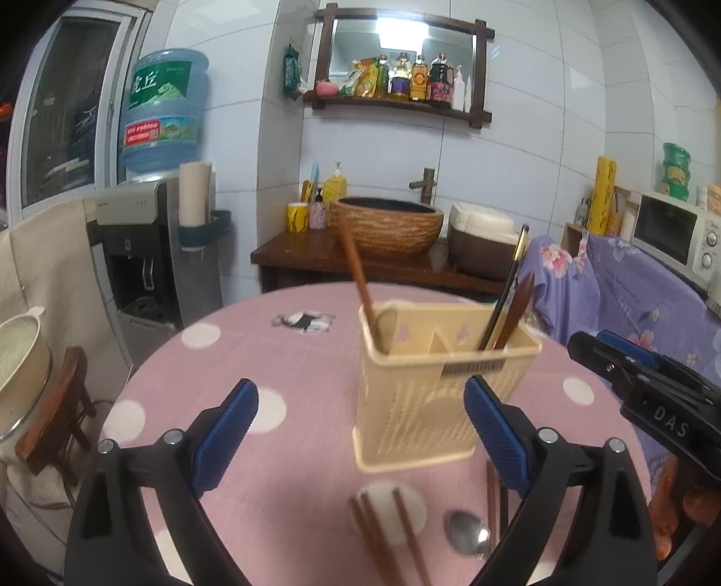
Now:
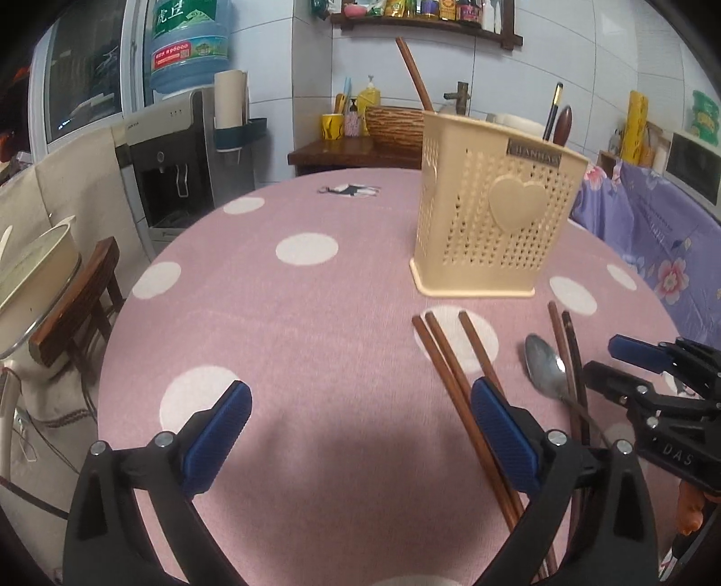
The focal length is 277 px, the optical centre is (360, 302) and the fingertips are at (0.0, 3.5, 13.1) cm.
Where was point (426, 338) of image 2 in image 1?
[359, 519]
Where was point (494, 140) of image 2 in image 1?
[428, 370]
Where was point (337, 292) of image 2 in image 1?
[282, 470]
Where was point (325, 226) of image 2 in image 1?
[275, 379]
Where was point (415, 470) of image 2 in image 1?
out of view
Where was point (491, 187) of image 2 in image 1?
[423, 404]
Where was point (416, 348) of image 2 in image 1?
[349, 531]
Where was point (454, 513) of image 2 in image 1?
out of view
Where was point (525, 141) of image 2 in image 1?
[463, 362]
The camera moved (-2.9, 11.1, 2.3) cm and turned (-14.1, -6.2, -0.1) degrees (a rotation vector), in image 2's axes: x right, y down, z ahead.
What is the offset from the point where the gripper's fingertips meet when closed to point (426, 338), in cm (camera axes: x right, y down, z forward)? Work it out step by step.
Match in image 1: (359, 519)
Lens distortion: too large to triangulate
Depth by eye ≈ 20.3 cm
Right of the camera = (x − centre x) × depth ÷ focal length = (426 − 360) × 20.3 ÷ 277 = 4.8 cm
Down from the camera = (y − centre y) × depth ÷ focal length = (338 − 302) × 20.3 ÷ 277 = 2.6 cm
Offset = (right, down, depth) − fingertips = (4.8, 2.6, 20.3) − (0.0, 3.5, 13.1) = (4.8, -0.9, 7.2) cm
Between the fingers? no
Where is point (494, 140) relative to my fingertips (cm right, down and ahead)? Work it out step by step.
Match in image 1: (428, 370)
Lens distortion: too large to triangulate
Depth by eye ≈ 14.8 cm
Right of the camera ≈ 9.1 cm
Down from the camera ≈ -11.0 cm
Offset = (right, down, depth) − fingertips = (9.1, -11.0, 14.8) − (0.0, 3.5, 13.1) = (9.1, -14.5, 1.7) cm
Between the fingers? no
